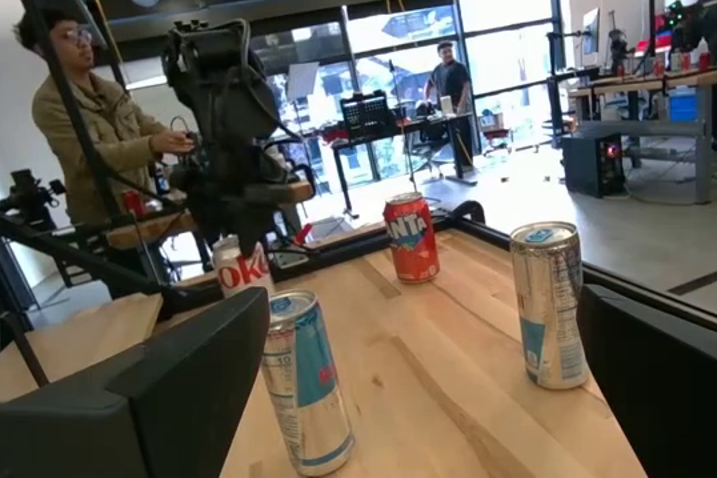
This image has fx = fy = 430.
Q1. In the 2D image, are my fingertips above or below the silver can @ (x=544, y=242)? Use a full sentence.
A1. In the 2D image, the fingertips are below the silver can @ (x=544, y=242).

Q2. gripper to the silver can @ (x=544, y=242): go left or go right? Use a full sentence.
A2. To reach the silver can @ (x=544, y=242), the hand has to go right.

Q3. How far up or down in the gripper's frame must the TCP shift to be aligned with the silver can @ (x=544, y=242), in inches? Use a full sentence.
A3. The TCP, moving up or down in gripper coordinates to center on the silver can @ (x=544, y=242), needs to go 2.4 inches down.

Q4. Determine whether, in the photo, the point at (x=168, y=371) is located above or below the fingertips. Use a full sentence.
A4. The point at (x=168, y=371) appears below the fingertips in the photo.

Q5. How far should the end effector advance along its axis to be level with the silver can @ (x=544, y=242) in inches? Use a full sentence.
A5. Only counting the approach direction, the silver can @ (x=544, y=242) is forward of the fingertip plane by 8.2 inches.

